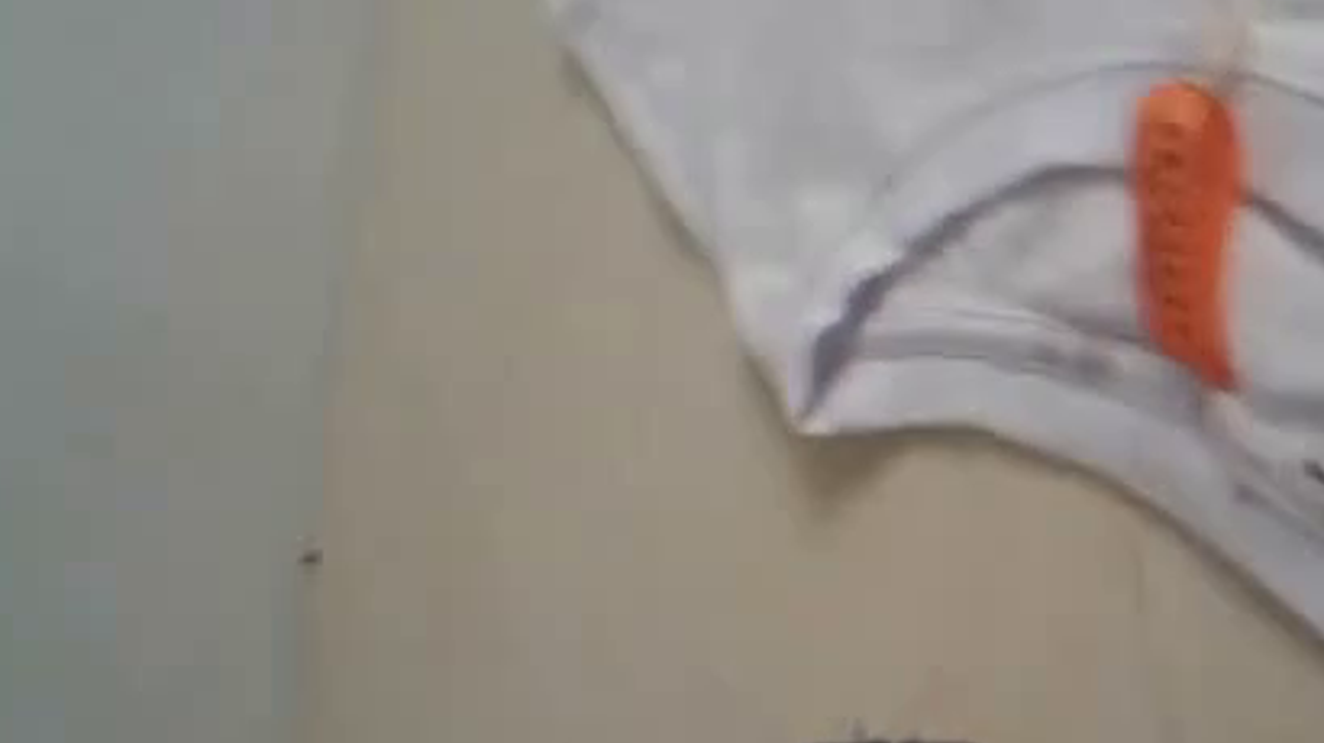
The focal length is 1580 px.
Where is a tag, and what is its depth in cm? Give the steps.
Position in the image: (1180, 240)
Edges: (1188, 82), (1188, 373)
Size in the image = 373 - 82 = 291 px
Physical size ≈ 4.8 cm
Distance = focal length × physical size / size in the image = 1580 × 4.8 / 291 = 26.1 cm
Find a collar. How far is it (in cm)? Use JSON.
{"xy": [1148, 431], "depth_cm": 28.4}
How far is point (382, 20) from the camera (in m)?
0.547
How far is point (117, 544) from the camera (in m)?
0.571
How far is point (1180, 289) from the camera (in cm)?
26.3
